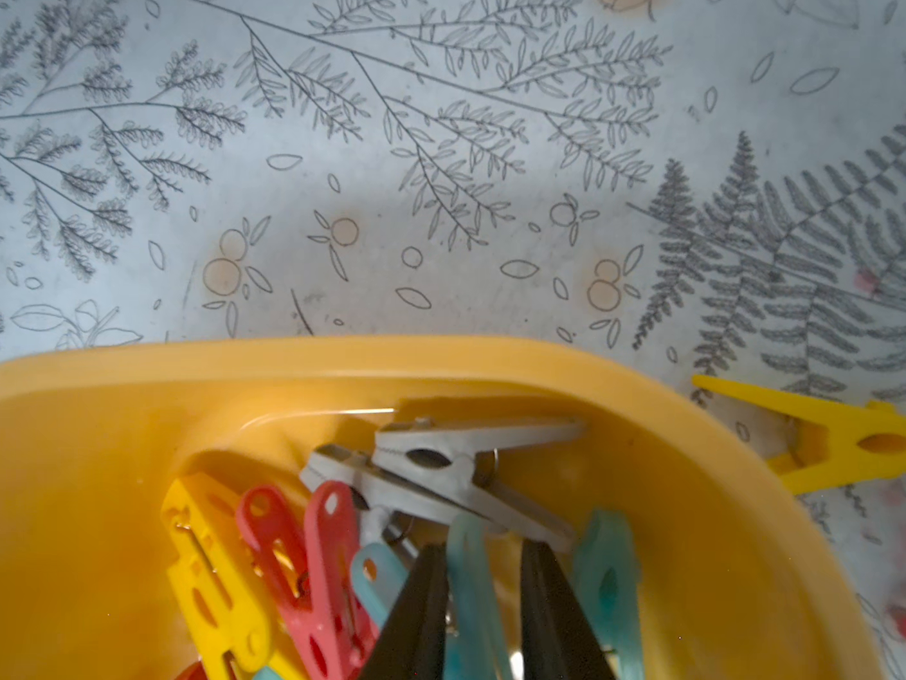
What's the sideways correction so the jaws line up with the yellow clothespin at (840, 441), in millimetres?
83 to the right
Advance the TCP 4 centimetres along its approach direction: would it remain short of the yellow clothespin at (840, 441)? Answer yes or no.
No.
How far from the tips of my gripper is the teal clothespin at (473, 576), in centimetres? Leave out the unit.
0.4
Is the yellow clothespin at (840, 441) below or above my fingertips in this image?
Above.
